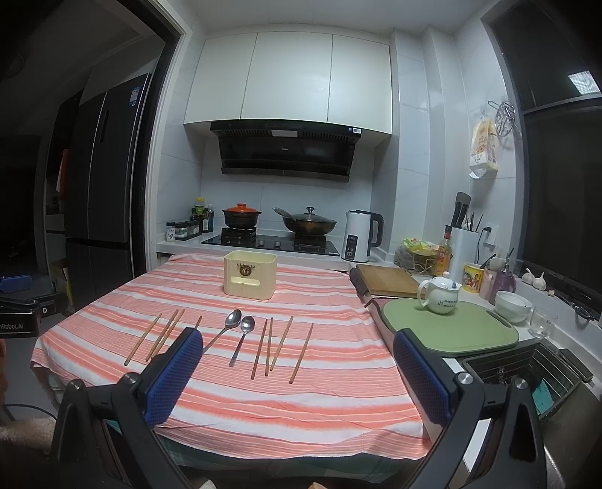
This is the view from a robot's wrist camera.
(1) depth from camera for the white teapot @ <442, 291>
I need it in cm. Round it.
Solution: Approximately 51 cm.
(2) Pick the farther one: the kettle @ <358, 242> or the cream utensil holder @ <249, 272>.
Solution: The kettle.
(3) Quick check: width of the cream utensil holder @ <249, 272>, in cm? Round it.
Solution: Approximately 17 cm.
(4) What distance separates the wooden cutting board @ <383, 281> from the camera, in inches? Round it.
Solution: Approximately 30 in.
